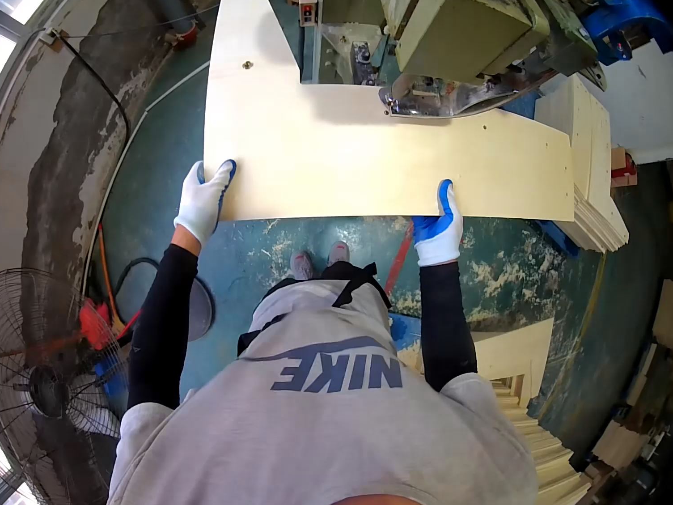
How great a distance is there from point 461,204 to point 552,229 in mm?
1563

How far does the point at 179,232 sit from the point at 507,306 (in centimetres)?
188.3

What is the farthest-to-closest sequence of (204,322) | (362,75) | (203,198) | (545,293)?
(545,293)
(204,322)
(362,75)
(203,198)

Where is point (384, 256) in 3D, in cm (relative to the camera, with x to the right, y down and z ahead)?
(26.3, 2.2, 147.9)

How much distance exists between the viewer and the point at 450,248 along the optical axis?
1.364ft

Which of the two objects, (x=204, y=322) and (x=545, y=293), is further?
(x=545, y=293)

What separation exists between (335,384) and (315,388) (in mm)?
22

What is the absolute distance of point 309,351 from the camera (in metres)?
0.317

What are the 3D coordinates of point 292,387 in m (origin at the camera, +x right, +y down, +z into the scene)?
(-0.043, 0.137, 0.251)

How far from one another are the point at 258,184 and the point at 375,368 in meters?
0.309

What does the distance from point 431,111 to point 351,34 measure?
0.398 meters

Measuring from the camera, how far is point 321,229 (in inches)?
55.49

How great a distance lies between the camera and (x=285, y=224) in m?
1.407

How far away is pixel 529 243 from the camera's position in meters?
1.532

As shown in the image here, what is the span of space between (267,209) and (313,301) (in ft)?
0.737

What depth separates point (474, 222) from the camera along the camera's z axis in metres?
1.476

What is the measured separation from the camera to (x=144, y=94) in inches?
46.68

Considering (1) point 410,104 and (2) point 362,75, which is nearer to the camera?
(1) point 410,104

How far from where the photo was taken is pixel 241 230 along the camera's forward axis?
1.360 m

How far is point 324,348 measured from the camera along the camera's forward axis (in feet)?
1.075

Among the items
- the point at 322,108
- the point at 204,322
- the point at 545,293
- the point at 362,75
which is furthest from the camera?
the point at 545,293

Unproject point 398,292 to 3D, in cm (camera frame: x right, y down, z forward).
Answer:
(32.9, 21.0, 142.5)
